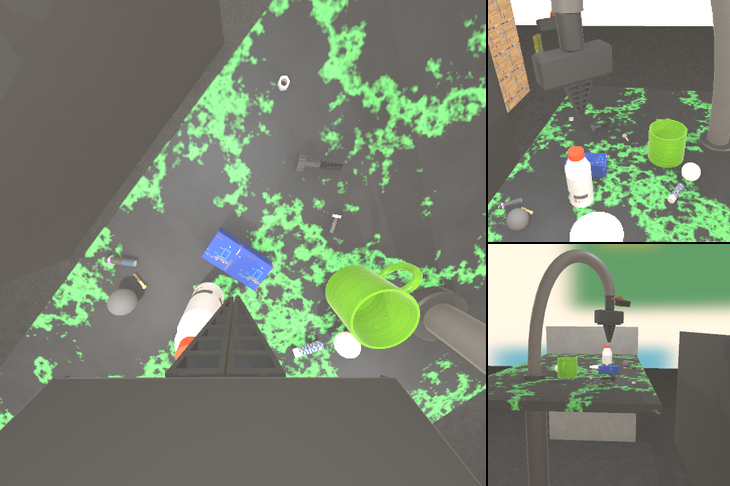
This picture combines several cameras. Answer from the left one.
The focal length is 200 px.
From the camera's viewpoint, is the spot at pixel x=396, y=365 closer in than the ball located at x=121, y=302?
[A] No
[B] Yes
[A]
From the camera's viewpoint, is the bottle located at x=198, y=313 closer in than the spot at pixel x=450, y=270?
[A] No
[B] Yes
[B]
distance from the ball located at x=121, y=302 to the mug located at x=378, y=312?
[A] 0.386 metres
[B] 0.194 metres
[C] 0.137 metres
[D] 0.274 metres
[A]
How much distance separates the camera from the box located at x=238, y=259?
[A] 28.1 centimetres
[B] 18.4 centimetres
[A]
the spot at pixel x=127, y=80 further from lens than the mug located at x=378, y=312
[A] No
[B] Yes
[B]
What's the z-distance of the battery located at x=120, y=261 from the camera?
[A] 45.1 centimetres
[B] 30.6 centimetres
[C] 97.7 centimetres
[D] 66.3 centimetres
[B]
